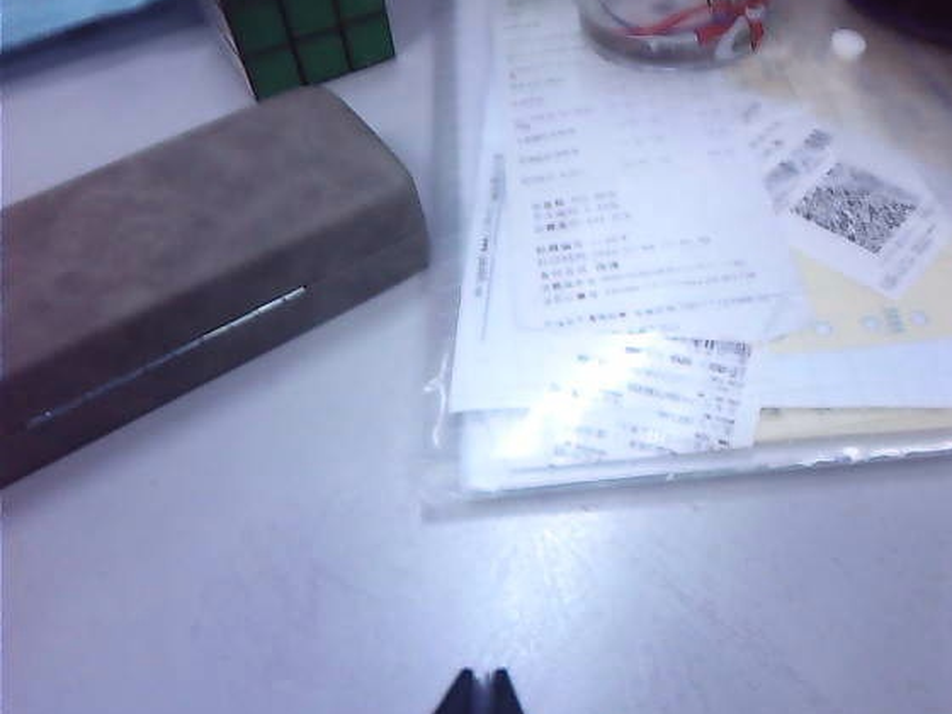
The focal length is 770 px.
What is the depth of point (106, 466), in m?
0.202
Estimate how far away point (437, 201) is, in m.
0.255
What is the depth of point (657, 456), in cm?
19.5
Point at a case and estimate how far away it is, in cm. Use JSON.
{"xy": [187, 264], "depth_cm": 19.9}
